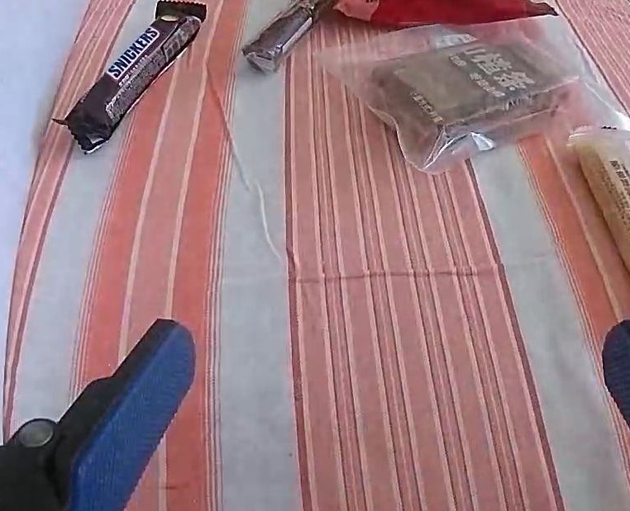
From where the camera stands, is pixel x=620, y=96 or pixel x=285, y=340 closer?
Pixel x=285, y=340 is nearer the lens.
Compare pixel x=1, y=262 with pixel x=241, y=77: which one is closer to the camera?
It looks like pixel x=1, y=262 is nearer.
Find the real distance, not the image one, between pixel x=285, y=340 and pixel x=563, y=99.
Just about 7.0 in.
the depth at pixel x=252, y=326?
Pixel x=252, y=326 sits about 7.0 in away.
Need depth of pixel x=426, y=238 from the camera.
It's about 7.8 in away.
What depth does the camera see pixel x=563, y=99 at?
8.9 in from the camera.
How far are pixel x=1, y=262 and pixel x=241, y=77 from each other?
Roughly 5.9 in.
